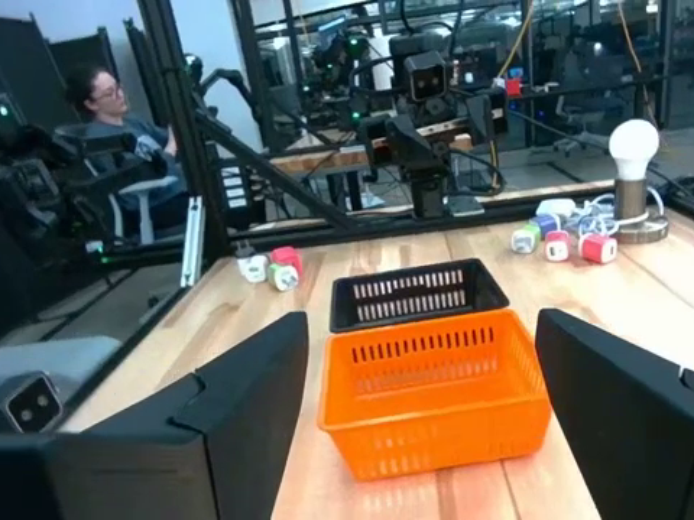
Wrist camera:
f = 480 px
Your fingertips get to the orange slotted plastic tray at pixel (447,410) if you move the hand two centimetres right, thirteen centimetres down and thirteen centimetres forward.
